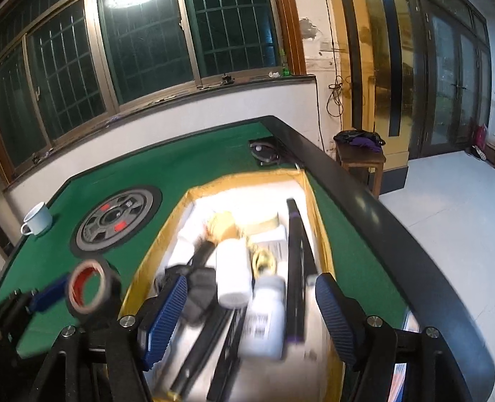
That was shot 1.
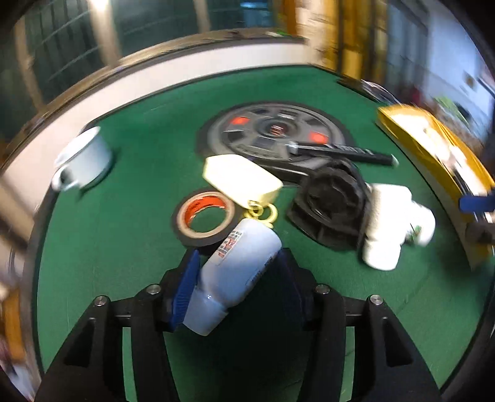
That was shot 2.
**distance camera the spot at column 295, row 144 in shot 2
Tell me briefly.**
Estimated at 0.7 feet.

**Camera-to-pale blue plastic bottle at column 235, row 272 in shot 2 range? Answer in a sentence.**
It's about 0.3 feet away.

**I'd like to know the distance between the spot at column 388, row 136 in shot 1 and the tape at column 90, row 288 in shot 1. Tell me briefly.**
Best guess: 5.5 feet.

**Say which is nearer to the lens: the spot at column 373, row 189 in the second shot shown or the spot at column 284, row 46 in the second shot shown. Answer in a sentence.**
The spot at column 373, row 189 in the second shot shown is closer.

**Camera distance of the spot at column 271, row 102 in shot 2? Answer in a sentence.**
It's roughly 1.1 feet from the lens.

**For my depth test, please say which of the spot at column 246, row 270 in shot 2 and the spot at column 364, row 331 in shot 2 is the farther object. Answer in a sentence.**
The spot at column 246, row 270 in shot 2 lies farther out.

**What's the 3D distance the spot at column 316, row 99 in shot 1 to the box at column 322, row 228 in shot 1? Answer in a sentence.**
The distance is about 4.9 feet.

